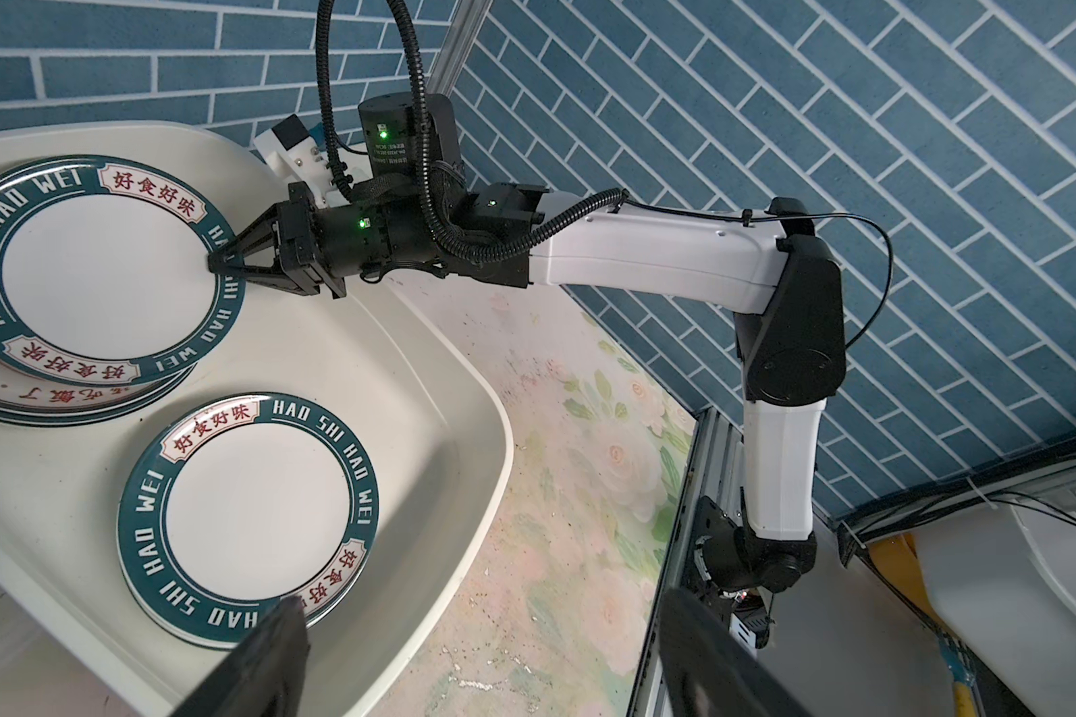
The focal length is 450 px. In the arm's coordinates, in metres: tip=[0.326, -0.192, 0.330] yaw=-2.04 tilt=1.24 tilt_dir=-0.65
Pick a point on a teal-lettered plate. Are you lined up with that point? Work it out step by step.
Teal-lettered plate: pixel (102, 273)
Where the gripper would land if lowered straight down: below the picture
Offset right in the picture ~ -0.204 m
Offset up in the picture ~ 0.262 m
Picture right, in the arm's axes = (cos(yaw), sin(yaw)) = (cos(-2.04), sin(-2.04)) = (-0.452, -0.892)
Picture up, in the arm's axes = (-sin(yaw), cos(yaw)) = (0.892, -0.452)
Move = offset right * picture right + offset up * picture up = -0.204 * (-0.452, -0.892) + 0.262 * (0.892, -0.452) = (0.326, 0.064) m
Goal = tip + move = (0.326, -0.192) + (0.326, 0.064) = (0.652, -0.128) m
Distance to move = sqrt(0.326**2 + 0.064**2) = 0.332 m
Lined up (within 0.02 m)? 0.332 >= 0.02, so no
